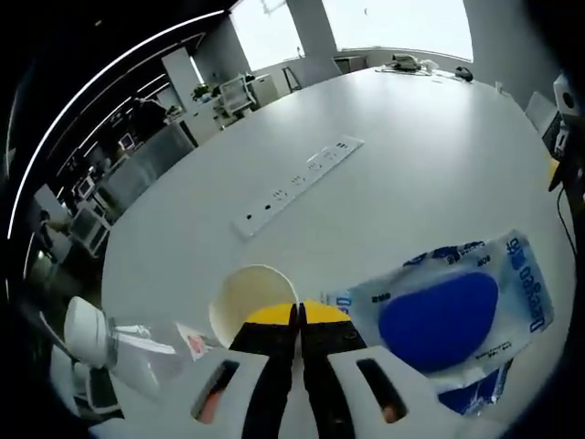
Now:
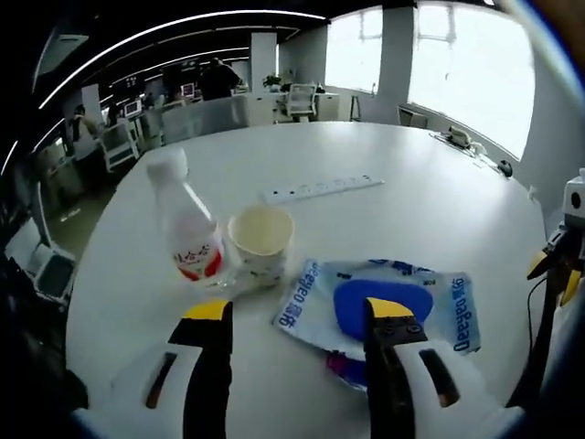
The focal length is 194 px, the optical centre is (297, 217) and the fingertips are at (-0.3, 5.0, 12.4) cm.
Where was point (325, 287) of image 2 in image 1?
[365, 323]
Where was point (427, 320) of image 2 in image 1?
[496, 311]
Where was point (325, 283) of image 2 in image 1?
[363, 317]
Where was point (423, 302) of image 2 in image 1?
[487, 291]
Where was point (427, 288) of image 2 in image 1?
[484, 270]
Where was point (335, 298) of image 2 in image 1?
[383, 333]
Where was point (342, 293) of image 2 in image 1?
[389, 321]
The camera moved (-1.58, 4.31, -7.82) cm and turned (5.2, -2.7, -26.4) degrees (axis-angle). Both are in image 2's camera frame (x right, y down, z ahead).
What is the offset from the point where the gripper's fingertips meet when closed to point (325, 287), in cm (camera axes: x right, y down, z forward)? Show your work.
In image 1: (365, 323)
Lens distortion: too large to triangulate
Estimated depth ≈ 21.3 cm
Right of the camera ≈ 3.2 cm
Down from the camera ≈ 8.1 cm
From the fingertips = (right, down, depth) − fingertips = (3.2, 8.1, 21.3) − (-0.3, 5.0, 12.4) = (3.5, 3.1, 8.9) cm
Would closing now pinch that exact spot? no
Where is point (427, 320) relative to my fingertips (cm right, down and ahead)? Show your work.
In image 1: (496, 311)
Lens distortion: too large to triangulate
Estimated depth ≈ 13.9 cm
Right of the camera ≈ 12.8 cm
Down from the camera ≈ 10.2 cm
From the fingertips = (right, down, depth) − fingertips = (12.8, 10.2, 13.9) − (-0.3, 5.0, 12.4) = (13.1, 5.2, 1.5) cm
Would closing now pinch that exact spot? no
